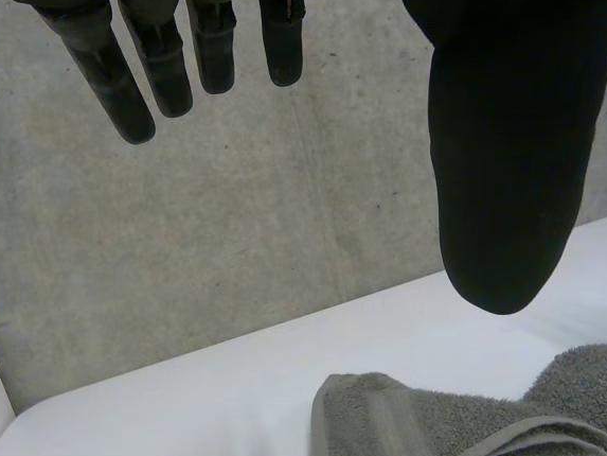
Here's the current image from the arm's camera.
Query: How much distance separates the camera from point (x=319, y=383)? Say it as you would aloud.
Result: Fifty-three centimetres
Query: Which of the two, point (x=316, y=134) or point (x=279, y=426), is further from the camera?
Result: Point (x=316, y=134)
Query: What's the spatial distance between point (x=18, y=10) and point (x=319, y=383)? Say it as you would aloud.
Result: Sixty-seven centimetres
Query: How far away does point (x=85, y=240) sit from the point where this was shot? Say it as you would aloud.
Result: Sixty-four centimetres
